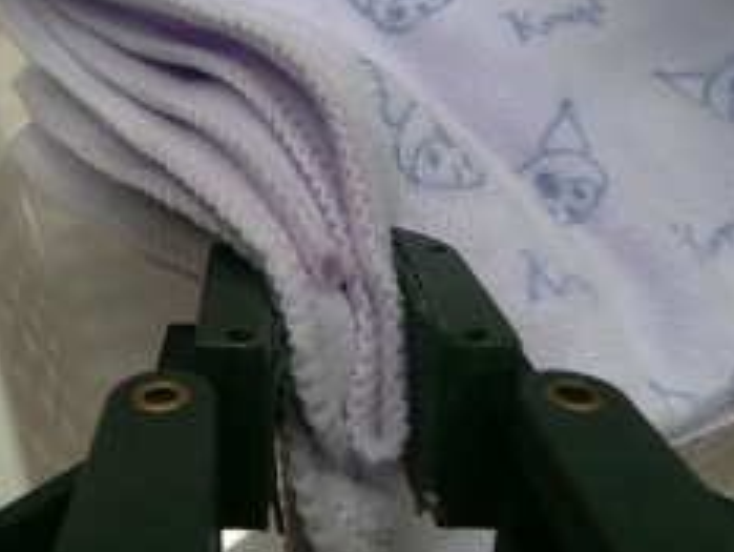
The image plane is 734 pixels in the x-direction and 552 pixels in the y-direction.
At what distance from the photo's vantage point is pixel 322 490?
3.40 inches

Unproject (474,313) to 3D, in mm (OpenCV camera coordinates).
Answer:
(12, 4, 83)

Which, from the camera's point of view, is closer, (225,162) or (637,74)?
(225,162)

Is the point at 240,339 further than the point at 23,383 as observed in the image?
No

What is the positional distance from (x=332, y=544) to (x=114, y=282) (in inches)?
5.89

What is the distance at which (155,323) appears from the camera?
0.204 meters

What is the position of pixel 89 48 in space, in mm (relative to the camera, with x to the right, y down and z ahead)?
(-45, -37, 104)

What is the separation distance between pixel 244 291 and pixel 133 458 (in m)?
0.031

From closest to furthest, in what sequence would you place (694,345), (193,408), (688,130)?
1. (193,408)
2. (694,345)
3. (688,130)

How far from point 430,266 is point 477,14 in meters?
0.095

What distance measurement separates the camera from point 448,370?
0.078m

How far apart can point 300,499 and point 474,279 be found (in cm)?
3.5

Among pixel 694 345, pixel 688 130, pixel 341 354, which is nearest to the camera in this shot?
pixel 341 354

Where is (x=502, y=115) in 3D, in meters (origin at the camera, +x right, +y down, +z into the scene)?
(0.028, -0.034, 0.150)

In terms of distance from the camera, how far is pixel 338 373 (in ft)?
0.291

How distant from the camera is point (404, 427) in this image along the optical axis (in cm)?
8.8

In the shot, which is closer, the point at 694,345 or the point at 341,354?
the point at 341,354

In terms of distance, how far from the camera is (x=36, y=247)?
0.687 ft

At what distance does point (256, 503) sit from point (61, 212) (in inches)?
6.91

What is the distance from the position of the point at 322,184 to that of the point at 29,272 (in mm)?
127

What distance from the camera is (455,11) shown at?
0.537 feet

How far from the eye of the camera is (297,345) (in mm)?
87

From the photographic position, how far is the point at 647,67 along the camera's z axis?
17.1 cm
